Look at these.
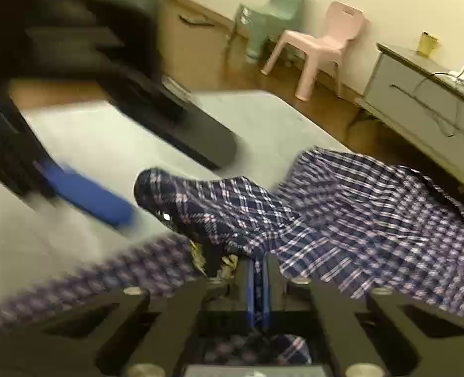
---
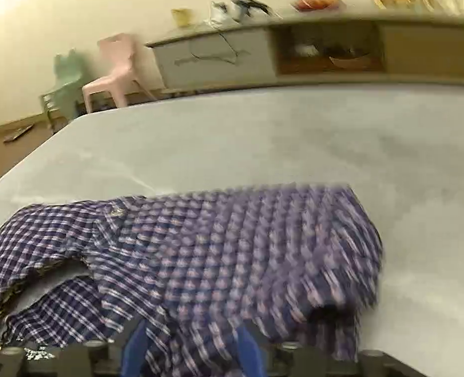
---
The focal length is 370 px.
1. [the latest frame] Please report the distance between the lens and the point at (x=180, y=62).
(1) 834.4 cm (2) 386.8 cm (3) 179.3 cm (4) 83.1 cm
3
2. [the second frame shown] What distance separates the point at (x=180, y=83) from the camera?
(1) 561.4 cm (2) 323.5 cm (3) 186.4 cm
3
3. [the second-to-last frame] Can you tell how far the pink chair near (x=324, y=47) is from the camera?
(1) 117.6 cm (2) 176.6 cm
2
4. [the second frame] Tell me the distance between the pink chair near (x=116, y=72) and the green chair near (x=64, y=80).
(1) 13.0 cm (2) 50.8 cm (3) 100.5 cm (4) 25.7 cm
2
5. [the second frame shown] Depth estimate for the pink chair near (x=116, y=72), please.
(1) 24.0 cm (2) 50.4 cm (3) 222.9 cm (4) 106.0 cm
3
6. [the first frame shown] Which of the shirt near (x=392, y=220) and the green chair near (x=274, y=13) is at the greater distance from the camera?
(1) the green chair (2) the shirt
1
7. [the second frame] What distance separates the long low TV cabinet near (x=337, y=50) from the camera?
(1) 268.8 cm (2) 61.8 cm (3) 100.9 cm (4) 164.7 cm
4
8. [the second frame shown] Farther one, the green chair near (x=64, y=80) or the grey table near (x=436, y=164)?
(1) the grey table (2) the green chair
2
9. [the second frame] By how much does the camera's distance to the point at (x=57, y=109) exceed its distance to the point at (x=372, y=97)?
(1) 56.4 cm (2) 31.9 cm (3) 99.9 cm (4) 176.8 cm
4
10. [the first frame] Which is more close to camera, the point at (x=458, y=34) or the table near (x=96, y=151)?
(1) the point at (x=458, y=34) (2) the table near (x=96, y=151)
2
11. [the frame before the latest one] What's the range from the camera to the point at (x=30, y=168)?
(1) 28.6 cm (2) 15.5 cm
2
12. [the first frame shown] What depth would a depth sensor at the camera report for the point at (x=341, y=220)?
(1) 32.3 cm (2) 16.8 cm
1
